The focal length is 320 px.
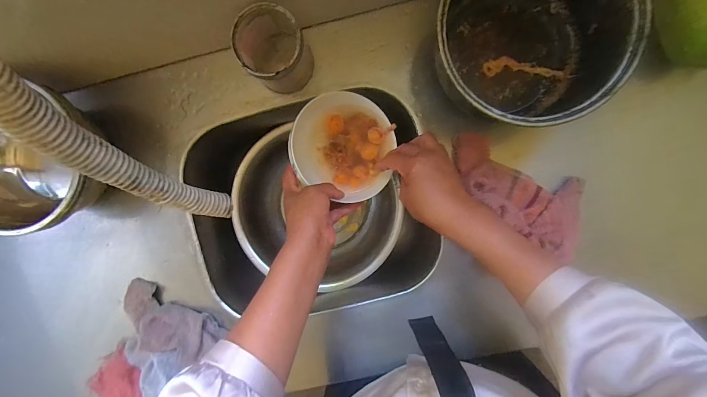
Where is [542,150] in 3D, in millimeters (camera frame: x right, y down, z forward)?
(269, -68, 451)

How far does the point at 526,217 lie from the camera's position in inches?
17.26

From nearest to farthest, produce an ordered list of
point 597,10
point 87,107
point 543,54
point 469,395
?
point 469,395 → point 597,10 → point 543,54 → point 87,107

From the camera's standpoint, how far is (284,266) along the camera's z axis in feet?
1.106

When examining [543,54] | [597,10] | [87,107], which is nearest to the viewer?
[597,10]

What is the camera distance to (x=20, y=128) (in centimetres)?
14.7

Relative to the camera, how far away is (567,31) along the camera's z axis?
1.343 feet

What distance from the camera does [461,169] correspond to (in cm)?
44.2

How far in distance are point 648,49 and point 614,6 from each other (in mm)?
142

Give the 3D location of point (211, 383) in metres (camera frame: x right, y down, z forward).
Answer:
(-0.120, 0.156, 0.267)

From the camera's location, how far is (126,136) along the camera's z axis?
49.4cm

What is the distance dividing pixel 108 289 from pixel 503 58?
0.680 meters

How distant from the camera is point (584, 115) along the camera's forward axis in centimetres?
32.9

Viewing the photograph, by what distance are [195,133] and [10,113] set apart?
1.137ft

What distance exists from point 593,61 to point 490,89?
12.2cm

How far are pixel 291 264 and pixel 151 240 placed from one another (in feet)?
0.952

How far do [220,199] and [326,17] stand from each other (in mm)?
306

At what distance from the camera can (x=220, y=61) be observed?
0.457 m

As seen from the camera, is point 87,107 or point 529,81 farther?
point 87,107

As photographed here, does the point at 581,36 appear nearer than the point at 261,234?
Yes

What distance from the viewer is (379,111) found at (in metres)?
0.463

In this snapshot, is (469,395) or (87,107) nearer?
(469,395)

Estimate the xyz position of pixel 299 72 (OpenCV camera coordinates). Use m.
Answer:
(-0.075, -0.176, 0.443)
